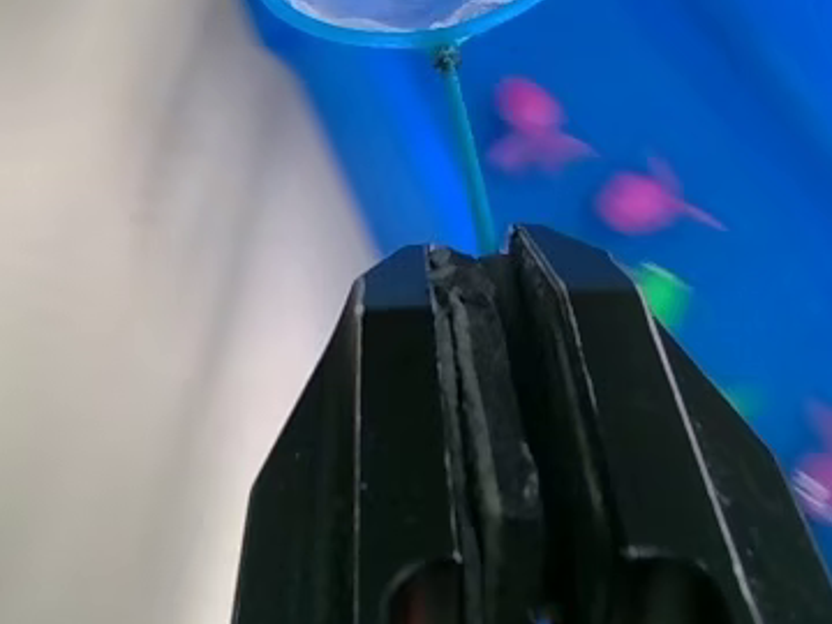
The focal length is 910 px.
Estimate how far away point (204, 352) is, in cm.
26.0
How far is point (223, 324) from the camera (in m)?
0.265
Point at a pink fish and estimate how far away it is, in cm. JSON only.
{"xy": [530, 112], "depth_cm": 29.5}
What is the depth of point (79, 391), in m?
0.249
